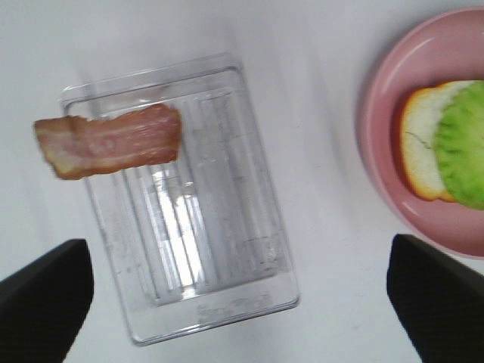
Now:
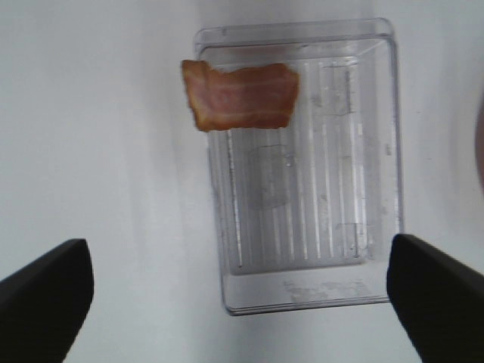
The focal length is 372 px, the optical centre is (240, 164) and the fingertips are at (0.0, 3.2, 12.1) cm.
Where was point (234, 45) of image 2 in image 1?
[103, 96]
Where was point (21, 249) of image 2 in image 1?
out of view
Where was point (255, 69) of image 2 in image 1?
[138, 112]
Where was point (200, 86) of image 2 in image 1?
[64, 139]
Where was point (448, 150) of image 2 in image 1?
[334, 156]
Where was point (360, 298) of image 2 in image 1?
[261, 309]
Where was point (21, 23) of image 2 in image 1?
out of view
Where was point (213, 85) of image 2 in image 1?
[91, 135]
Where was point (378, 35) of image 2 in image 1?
[226, 68]
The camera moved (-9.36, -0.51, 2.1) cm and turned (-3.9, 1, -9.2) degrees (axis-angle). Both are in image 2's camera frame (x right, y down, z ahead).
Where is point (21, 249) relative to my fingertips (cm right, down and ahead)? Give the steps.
In image 1: out of view, so can't triangulate
Estimated depth ≈ 29.6 cm
Right of the camera ≈ -17.2 cm
Down from the camera ≈ 6.6 cm
Offset = (right, down, depth) - fingertips = (-17.2, 6.6, 29.6) - (0.0, 3.2, 12.1) = (-17.2, 3.4, 17.5) cm
Between the fingers? no
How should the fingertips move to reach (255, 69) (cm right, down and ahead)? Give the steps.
In image 1: (138, 112)
Lens distortion: small
Without the rotation = (138, 112) rotated by (3.9, -1, 9.2) degrees = (141, 69)
Shift in x = 141 - 255 = -114 px
Pixels from centre = 141 - 240 = -99 px
Depth = (focal length * move right - pixels from centre * move ahead) / shift = (372 * (-9.36) - (-99) * 2.1) / (-114) = (-3481.92 - (-207.9)) / (-114) = -3274.02 / (-114) = 28.7 cm
Right of the camera = (x - centre x) * depth / focal length = (255 - 240) * 28.7 / 372 = 1.2 cm
Down from the camera = (y - centre y) * depth / focal length = (69 - 164) * 28.7 / 372 = -7.3 cm
Offset = (right, down, depth) - fingertips = (1.2, -7.3, 28.7) - (0.0, 3.2, 12.1) = (1.2, -10.5, 16.6) cm
Between the fingers? no
